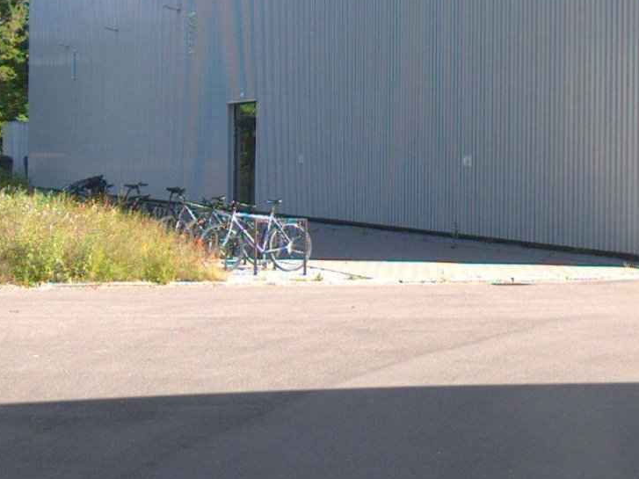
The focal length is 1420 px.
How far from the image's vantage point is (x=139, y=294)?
16.0 meters

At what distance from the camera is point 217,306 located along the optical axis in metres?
14.5

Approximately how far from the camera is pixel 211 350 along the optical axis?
35.8ft

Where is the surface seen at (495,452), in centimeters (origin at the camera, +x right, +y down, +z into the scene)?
(91, 105, 758)

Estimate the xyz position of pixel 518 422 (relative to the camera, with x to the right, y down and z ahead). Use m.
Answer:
(1.14, 1.00, 8.42)

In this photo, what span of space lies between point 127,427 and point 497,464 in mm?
2037

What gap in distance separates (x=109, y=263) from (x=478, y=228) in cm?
1090

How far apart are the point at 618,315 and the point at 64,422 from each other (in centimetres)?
769

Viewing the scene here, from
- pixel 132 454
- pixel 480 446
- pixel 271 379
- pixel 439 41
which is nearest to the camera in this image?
pixel 132 454

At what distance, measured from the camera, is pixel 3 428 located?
312 inches

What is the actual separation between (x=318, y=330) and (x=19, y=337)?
2575 millimetres

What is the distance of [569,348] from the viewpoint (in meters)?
11.7

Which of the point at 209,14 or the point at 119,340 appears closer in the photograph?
the point at 119,340

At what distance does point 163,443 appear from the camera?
743cm

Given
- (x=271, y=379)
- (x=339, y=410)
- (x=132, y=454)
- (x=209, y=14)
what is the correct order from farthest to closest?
(x=209, y=14) → (x=271, y=379) → (x=339, y=410) → (x=132, y=454)

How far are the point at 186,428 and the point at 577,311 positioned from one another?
7309mm

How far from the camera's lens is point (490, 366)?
10591 mm

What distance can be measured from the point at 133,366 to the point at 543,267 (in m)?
12.1

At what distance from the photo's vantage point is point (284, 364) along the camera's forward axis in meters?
10.3

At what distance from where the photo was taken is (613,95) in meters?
23.1

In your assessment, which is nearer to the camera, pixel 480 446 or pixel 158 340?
pixel 480 446

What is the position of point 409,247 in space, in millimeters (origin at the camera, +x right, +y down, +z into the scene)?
(1600, 125, 25806)

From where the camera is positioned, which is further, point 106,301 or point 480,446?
point 106,301
